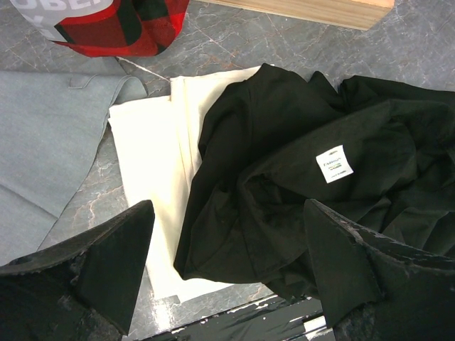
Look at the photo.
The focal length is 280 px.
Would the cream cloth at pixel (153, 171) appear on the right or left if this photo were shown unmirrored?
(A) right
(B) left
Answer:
B
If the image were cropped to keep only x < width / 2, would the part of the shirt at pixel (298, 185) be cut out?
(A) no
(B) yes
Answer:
B
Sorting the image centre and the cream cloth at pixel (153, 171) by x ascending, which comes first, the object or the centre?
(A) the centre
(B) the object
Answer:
B
